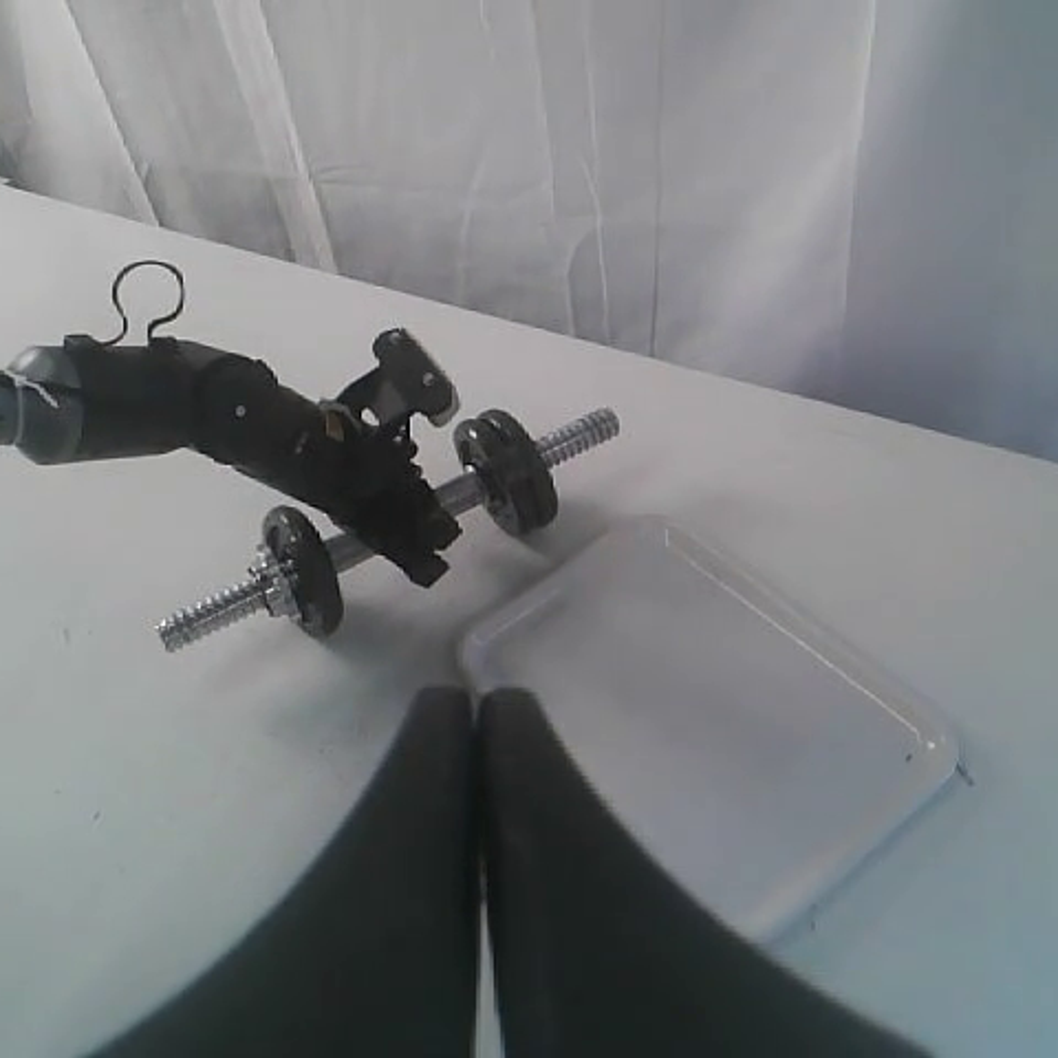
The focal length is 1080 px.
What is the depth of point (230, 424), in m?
0.621
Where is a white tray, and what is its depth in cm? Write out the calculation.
Position in the image: (750, 748)
Endpoints: (565, 566), (867, 853)
Span in the image = sqrt((867 - 565)^2 + (853 - 566)^2) = 417 px
Physical span ≈ 26.4 cm
Depth = focal length * physical span / span in the image = 1080 * 26.4 / 417 = 68.4 cm
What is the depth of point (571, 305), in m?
1.008
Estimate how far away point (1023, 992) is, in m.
0.539
